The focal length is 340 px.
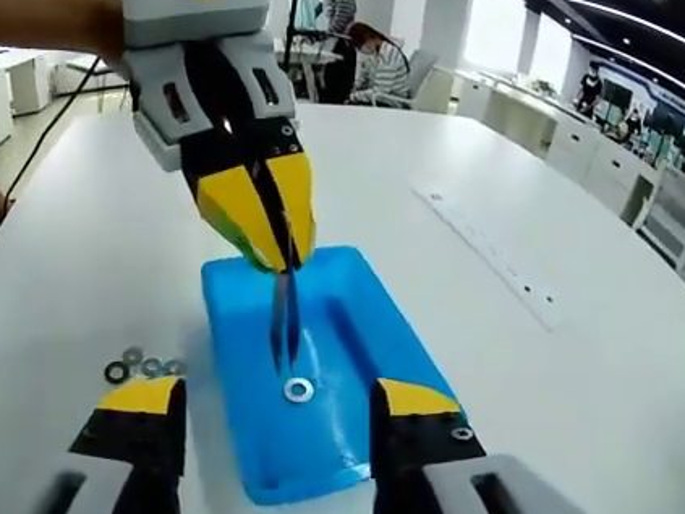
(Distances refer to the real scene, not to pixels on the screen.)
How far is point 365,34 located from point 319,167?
1.835 m

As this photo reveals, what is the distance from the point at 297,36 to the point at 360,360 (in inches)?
82.34

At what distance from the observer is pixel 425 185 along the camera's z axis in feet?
1.724

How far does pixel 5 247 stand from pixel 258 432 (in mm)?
333

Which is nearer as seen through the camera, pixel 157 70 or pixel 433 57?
pixel 157 70

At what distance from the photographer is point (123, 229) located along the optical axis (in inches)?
12.11

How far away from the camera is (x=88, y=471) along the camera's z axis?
49mm

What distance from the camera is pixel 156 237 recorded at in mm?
311

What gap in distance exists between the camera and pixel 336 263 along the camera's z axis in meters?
0.272

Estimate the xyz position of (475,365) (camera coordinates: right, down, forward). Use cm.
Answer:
(11.5, 9.2, 26.7)

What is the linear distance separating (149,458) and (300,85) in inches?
99.07

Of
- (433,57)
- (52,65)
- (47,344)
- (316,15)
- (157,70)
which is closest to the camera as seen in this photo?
(157,70)

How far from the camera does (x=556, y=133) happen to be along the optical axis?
6.766 ft

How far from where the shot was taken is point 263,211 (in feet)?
0.440

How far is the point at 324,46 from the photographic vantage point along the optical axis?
78.03 inches

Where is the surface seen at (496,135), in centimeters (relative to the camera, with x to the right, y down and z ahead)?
(49.9, -36.4, 95.6)

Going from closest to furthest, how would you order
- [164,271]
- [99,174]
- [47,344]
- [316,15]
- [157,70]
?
[157,70] < [47,344] < [164,271] < [99,174] < [316,15]

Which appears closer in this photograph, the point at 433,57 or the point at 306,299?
the point at 306,299

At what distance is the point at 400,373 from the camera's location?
8.51 inches

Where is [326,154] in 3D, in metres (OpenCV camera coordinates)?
(-0.024, -0.169, 0.553)

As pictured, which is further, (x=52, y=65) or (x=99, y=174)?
(x=52, y=65)

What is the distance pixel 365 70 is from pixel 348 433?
2.289m

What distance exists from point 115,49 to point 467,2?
4.762 meters
